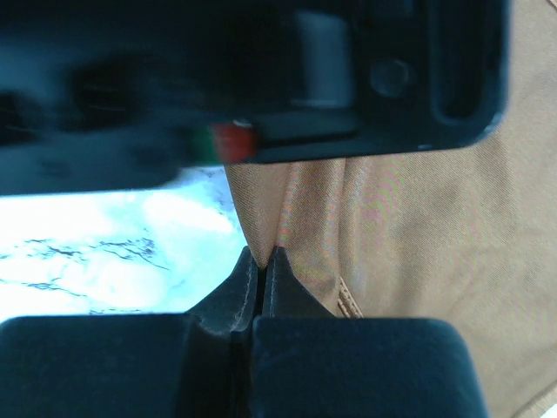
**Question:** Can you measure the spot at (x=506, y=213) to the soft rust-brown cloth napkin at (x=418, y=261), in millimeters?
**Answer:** Around 45 mm, point to point.

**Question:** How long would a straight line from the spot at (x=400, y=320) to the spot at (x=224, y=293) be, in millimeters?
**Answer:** It's about 67 mm.

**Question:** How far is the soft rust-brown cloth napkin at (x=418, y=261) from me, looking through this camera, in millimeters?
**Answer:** Depth: 161 mm.

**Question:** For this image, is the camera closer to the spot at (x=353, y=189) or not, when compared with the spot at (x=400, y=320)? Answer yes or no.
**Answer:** No

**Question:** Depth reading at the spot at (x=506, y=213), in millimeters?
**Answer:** Close to 156 mm.

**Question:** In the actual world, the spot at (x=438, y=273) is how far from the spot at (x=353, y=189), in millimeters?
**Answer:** roughly 58 mm

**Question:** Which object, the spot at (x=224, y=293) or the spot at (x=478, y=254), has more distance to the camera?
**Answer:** The spot at (x=478, y=254), I'd say.

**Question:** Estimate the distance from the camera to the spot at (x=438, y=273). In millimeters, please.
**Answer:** It's roughly 161 mm from the lens.

